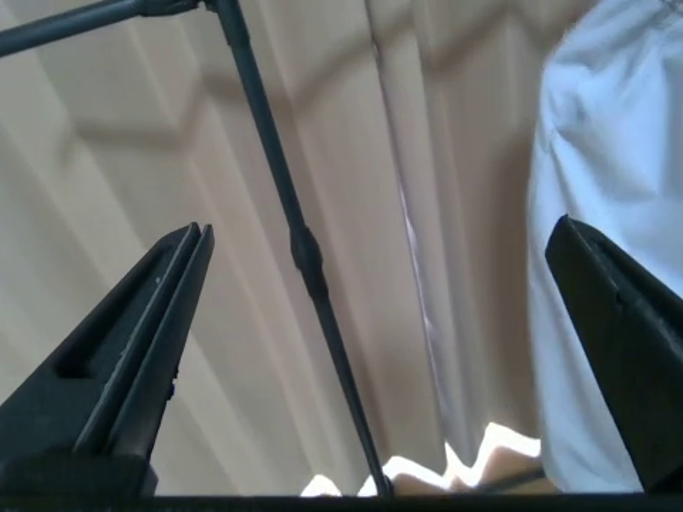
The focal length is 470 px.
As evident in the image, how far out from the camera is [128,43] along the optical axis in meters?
0.578

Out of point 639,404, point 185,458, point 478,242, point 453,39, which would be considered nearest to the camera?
point 639,404

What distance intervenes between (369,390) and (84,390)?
96.2 centimetres

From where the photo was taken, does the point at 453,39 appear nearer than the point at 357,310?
Yes

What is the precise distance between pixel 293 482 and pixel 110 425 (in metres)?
1.164

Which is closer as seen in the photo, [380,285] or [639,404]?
[639,404]

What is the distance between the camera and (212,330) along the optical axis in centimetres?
81.3

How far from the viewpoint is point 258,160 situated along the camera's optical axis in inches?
26.16

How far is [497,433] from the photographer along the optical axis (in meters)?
1.149

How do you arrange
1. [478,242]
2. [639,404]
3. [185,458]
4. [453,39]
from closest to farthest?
[639,404]
[453,39]
[478,242]
[185,458]

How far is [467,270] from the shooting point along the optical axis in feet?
2.711

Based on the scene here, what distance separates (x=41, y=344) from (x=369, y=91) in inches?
26.43

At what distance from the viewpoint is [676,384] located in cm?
10.5

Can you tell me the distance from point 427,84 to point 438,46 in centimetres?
8.8

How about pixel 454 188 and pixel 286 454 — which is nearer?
pixel 454 188

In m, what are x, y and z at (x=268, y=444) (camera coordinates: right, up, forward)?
(-0.160, -0.411, 1.023)

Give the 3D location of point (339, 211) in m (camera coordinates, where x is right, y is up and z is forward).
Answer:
(-0.004, 0.073, 0.761)

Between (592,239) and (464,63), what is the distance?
58.8cm

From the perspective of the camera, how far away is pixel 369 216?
0.747m

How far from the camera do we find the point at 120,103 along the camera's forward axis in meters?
0.603

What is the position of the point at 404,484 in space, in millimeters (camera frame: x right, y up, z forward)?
(158, -569, 1164)

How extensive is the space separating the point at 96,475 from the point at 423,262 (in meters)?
0.719

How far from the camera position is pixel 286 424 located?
102.3 centimetres
